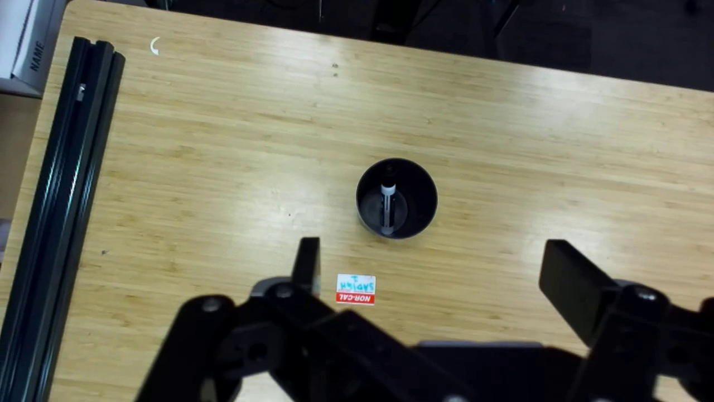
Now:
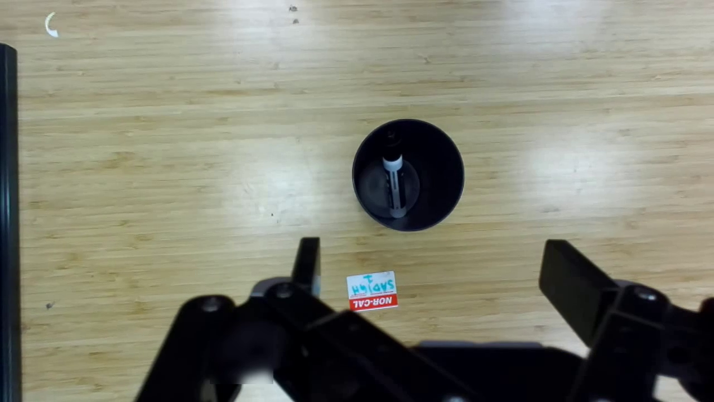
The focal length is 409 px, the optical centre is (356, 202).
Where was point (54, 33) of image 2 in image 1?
[156, 52]
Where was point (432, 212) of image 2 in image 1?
[410, 231]
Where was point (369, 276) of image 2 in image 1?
[355, 276]
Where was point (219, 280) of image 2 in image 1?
[240, 257]
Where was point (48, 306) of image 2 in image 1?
[103, 252]
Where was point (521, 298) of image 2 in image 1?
[472, 318]
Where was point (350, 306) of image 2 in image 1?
[337, 298]
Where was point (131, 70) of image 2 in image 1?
[206, 87]
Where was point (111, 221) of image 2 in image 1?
[166, 196]
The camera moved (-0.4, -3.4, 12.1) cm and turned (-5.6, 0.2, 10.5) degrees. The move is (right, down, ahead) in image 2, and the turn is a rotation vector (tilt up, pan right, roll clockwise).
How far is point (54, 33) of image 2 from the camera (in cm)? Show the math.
Same point in image 1: (156, 52)
Lens distortion: small
Corrected for the turn = (156, 52) rotated by (5.6, -0.2, -10.5) degrees = (118, 46)
Parallax in x = 118 − 54 = 64 px
Pixels from centre = 118 − 356 = -238 px
Depth = (focal length × move right − pixels from centre × move ahead) / parallax = (409 × (-0.4) − (-238) × 12.1) / 64 = (-163.6 − (-2879.8)) / 64 = 2716.2 / 64 = 42.4 cm
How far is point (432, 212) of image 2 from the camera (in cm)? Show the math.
Same point in image 1: (410, 231)
Lens distortion: small
Corrected for the turn = (410, 231) rotated by (5.6, -0.2, -10.5) degrees = (409, 181)
Parallax in y = 181 − 212 = -31 px
Pixels from centre = 181 − 202 = -21 px
Depth = (focal length × move down − pixels from centre × move ahead) / parallax = (409 × (-3.4) − (-21) × 12.1) / (-31) = (-1390.6 − (-254.1)) / (-31) = -1136.5 / (-31) = 36.7 cm
